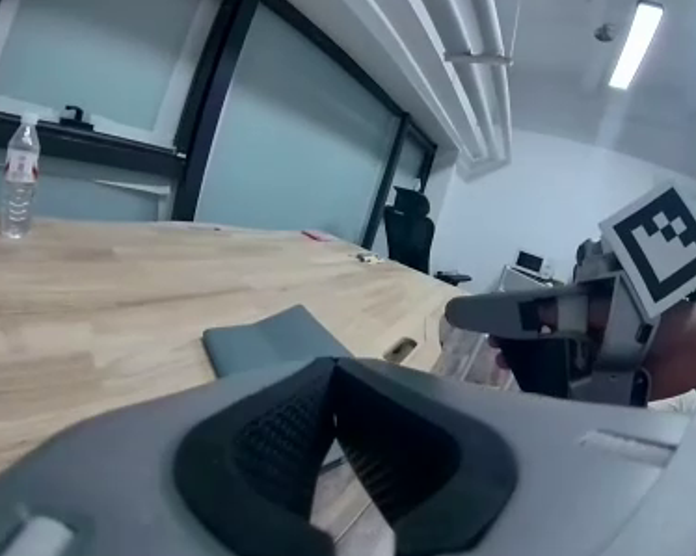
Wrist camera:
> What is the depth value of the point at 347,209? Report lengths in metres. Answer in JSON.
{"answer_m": 2.15}
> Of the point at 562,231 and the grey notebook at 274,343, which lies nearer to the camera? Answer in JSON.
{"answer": "grey notebook at 274,343"}
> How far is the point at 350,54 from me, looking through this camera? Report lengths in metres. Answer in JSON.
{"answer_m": 1.38}
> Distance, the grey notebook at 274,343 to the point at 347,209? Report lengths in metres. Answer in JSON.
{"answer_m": 1.89}
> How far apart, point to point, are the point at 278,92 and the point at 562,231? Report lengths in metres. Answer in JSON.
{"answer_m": 3.84}
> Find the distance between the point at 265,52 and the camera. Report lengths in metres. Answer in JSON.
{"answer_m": 1.04}
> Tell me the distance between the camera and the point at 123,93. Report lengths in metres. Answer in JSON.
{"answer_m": 0.70}
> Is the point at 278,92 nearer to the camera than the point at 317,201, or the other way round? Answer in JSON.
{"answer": "point at 278,92"}
